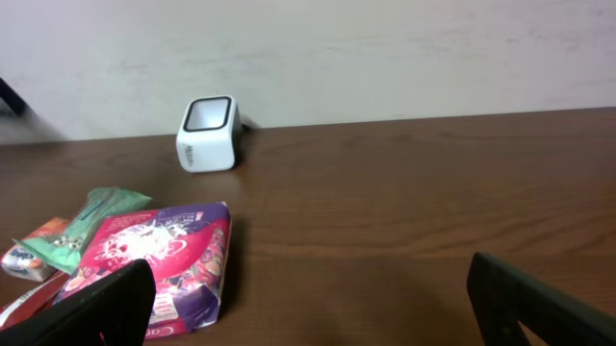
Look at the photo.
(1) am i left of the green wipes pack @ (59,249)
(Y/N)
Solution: N
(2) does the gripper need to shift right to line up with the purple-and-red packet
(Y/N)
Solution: N
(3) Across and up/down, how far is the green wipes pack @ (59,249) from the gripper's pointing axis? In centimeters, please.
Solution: left by 23.5 cm; down by 11.8 cm
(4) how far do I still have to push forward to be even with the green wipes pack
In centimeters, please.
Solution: 16.3 cm
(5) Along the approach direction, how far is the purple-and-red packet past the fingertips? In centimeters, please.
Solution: 15.5 cm
